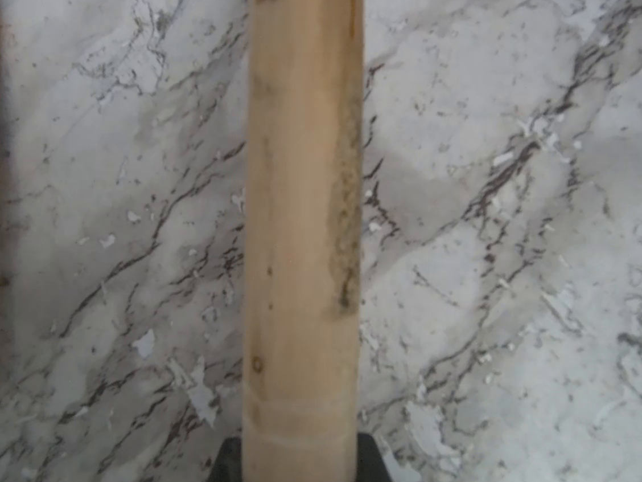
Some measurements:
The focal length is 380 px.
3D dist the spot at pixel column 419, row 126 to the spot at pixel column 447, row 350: 6.1 cm
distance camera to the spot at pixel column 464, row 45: 12.4 cm
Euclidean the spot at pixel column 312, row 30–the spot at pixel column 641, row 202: 10.4 cm
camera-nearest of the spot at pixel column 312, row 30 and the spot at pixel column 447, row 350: the spot at pixel column 312, row 30
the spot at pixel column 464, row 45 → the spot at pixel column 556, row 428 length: 10.4 cm
